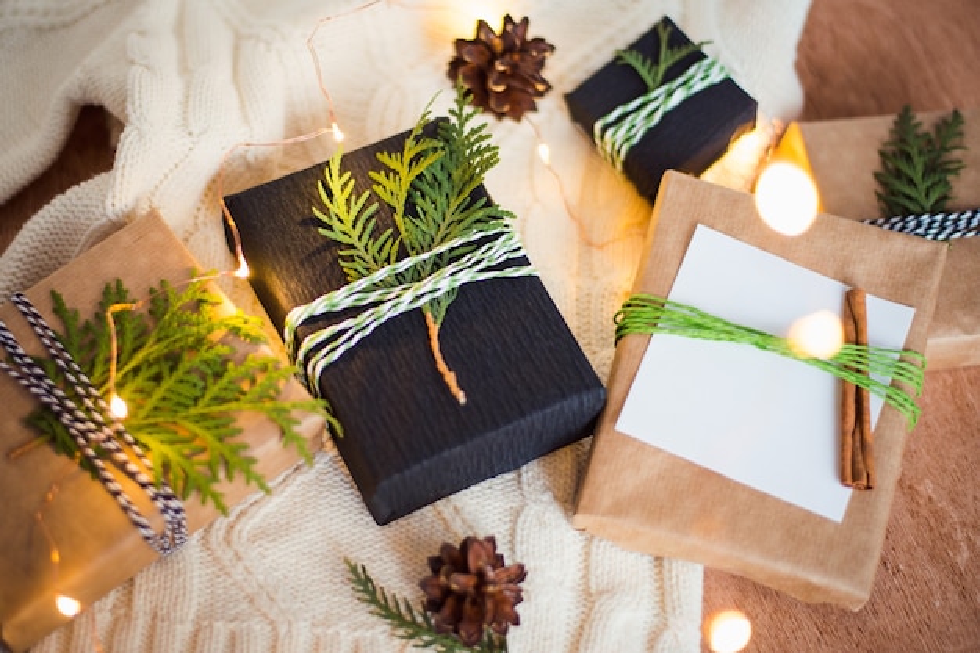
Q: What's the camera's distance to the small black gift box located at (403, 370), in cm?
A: approx. 50.0 centimetres
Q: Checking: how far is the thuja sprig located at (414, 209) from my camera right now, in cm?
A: approx. 53.0 centimetres
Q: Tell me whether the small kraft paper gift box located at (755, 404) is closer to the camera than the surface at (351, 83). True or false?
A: true
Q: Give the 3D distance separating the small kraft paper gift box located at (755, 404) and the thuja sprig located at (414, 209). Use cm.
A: approx. 16.4 centimetres
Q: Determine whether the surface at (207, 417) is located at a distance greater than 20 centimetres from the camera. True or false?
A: true
